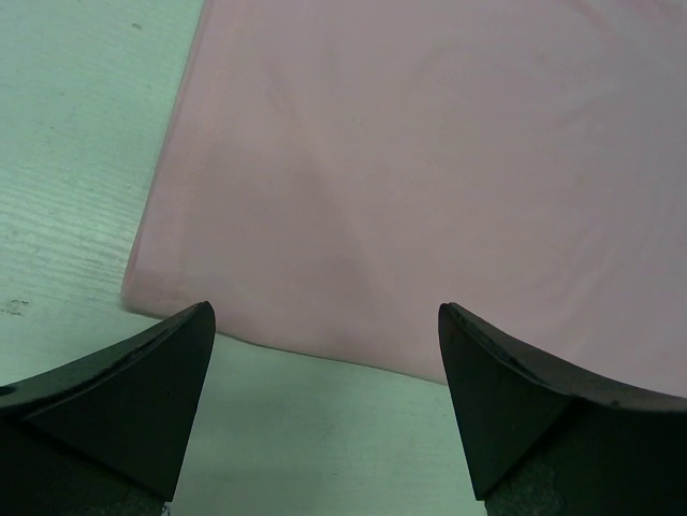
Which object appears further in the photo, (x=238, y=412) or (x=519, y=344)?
(x=238, y=412)

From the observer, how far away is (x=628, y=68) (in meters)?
0.38

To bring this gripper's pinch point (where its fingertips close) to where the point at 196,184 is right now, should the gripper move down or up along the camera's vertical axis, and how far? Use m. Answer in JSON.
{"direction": "up", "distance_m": 0.053}

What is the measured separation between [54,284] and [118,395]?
3.99 inches

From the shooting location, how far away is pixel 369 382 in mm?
220

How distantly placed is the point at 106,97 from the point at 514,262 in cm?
24.9

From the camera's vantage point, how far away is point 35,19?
0.17 metres

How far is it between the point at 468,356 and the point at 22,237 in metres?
0.17

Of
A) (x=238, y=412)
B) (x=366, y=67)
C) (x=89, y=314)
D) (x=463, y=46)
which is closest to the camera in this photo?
(x=89, y=314)

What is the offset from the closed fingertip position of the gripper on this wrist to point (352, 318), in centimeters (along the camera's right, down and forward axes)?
(1.1, 1.2, 7.0)

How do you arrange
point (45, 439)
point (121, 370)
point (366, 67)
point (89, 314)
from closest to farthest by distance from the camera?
point (45, 439)
point (121, 370)
point (89, 314)
point (366, 67)

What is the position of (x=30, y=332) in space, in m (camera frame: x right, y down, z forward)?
(-0.116, 0.026, 0.156)

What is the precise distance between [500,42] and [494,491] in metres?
0.30

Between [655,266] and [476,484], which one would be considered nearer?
[476,484]

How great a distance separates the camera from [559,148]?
31.9 centimetres

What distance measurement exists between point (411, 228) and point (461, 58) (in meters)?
0.13

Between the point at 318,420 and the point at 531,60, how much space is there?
0.30 meters

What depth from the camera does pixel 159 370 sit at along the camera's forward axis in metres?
0.10

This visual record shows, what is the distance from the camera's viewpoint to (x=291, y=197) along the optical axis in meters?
0.21

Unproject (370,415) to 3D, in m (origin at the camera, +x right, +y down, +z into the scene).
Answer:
(0.015, 0.079, 0.218)

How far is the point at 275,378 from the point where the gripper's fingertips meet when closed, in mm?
66

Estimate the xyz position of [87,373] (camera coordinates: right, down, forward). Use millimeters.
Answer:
(-52, 22, 85)

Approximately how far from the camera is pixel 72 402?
0.07m

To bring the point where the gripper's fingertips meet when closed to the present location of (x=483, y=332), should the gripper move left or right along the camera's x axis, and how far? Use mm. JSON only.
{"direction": "right", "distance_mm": 42}

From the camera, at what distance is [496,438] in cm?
9.5

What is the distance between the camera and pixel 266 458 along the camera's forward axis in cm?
19.1
